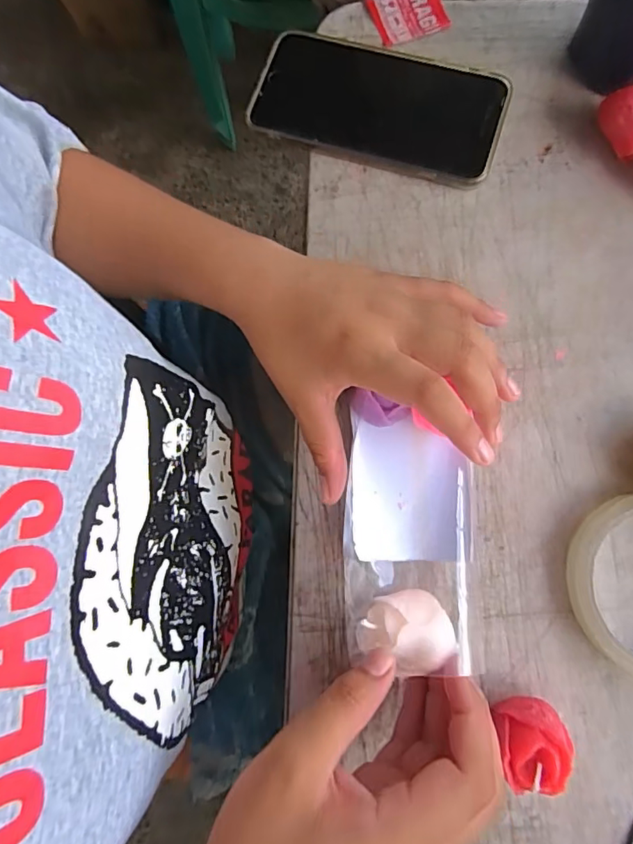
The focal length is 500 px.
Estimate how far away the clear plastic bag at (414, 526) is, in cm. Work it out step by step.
Edge pixels: (356, 390), (468, 674)
Real size ≈ 15.6 cm
Size in pixels = √((468 - 356)² + (674 - 390)²) = 305 px
Distance = focal length × real size / size in pixels = 500 × 15.6 / 305 = 25.6 cm
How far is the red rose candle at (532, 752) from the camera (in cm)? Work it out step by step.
Edge pixels: (522, 695), (522, 795)
Real size ≈ 4.7 cm
Size in pixels = 795 - 695 = 100 px
Distance = focal length × real size / size in pixels = 500 × 4.7 / 100 = 23.5 cm
